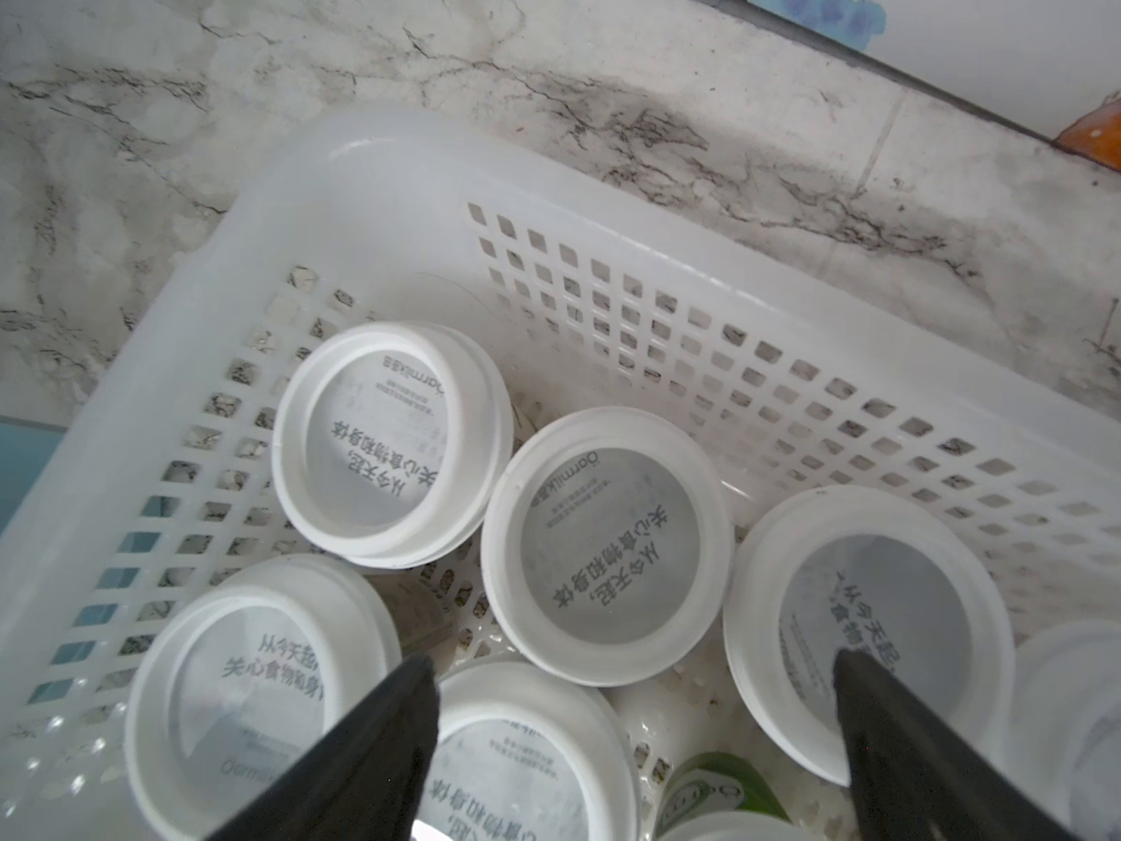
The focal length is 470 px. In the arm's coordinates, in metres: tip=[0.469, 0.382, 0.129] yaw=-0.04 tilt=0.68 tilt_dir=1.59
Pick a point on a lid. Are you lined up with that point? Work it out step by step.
Lid: pixel (604, 535)
Going straight down, the gripper lands at: (632, 660)
Gap right in the image ≈ -0.007 m
Gap up in the image ≈ 0.027 m
Image right, in the arm's axes = (cos(yaw), sin(yaw)) = (cos(-0.04), sin(-0.04)) = (0.999, -0.040)
Image up, in the arm's axes = (-sin(yaw), cos(yaw)) = (0.040, 0.999)
Move = gap right × image right + gap up × image up = -0.007 × (0.999, -0.040) + 0.027 × (0.040, 0.999) = (-0.006, 0.027) m
New position = tip + move = (0.469, 0.382) + (-0.006, 0.027) = (0.463, 0.409) m
Length of the move = √((-0.006)² + 0.027²) = 0.028 m
Lined up (within 0.02 m)? 0.028 ≥ 0.02, so no
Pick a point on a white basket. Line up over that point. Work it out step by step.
White basket: pixel (614, 308)
Going straight down, the gripper lands at: (632, 660)
Gap right in the image ≈ -0.006 m
Gap up in the image ≈ 0.091 m
Image right, in the arm's axes = (cos(yaw), sin(yaw)) = (cos(-0.04), sin(-0.04)) = (0.999, -0.040)
Image up, in the arm's axes = (-sin(yaw), cos(yaw)) = (0.040, 0.999)
Move = gap right × image right + gap up × image up = -0.006 × (0.999, -0.040) + 0.091 × (0.040, 0.999) = (-0.002, 0.091) m
New position = tip + move = (0.469, 0.382) + (-0.002, 0.091) = (0.467, 0.473) m
Length of the move = √((-0.002)² + 0.091²) = 0.091 m
Lined up to begin with (within 0.02 m)? 0.091 ≥ 0.02, so no
